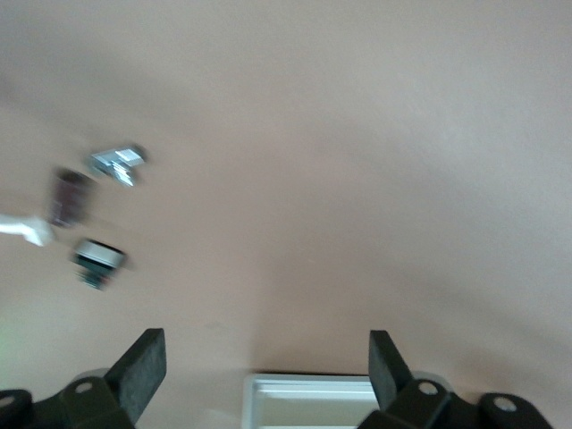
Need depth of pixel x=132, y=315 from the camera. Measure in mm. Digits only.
488

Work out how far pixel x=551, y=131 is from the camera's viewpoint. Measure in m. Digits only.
0.398

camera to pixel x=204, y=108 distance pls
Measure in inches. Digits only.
14.6

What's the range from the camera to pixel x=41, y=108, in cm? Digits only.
36.2

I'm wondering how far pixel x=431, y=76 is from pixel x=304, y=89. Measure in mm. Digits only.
136

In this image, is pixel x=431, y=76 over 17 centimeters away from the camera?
Yes.

